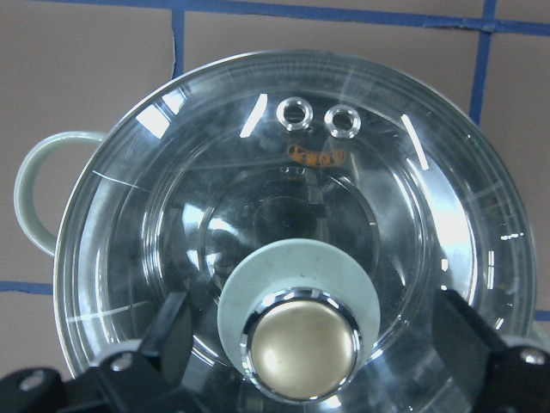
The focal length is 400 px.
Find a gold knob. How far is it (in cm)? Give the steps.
Position in the image: (301, 345)
Opposite edges: (261, 317), (343, 381)
Size in the image = √((343 − 261)² + (381 − 317)²) = 104 px
True size ≈ 3.7 cm
Depth = focal length × true size ÷ size in the image = 400 × 3.7 ÷ 104 = 14.2 cm
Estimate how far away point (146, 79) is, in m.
0.315
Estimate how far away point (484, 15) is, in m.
0.310
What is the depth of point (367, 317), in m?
0.159
